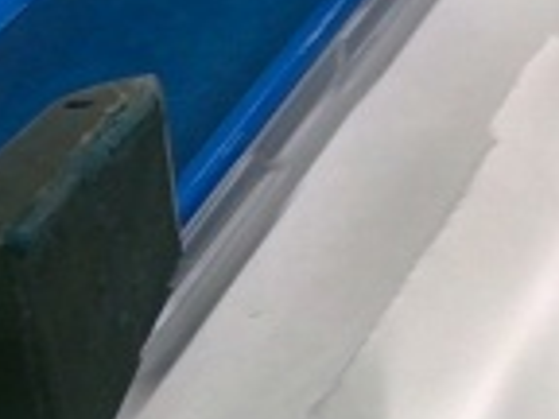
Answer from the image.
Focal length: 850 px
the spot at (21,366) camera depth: 8.0 centimetres
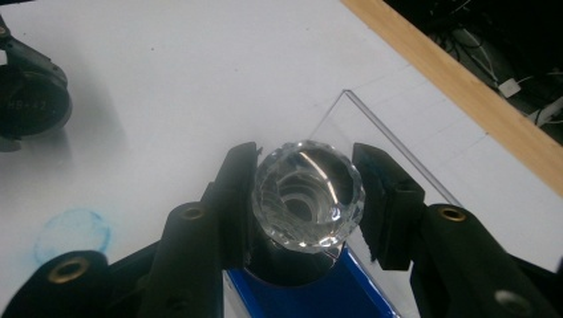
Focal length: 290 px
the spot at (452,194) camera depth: 26.7 centimetres
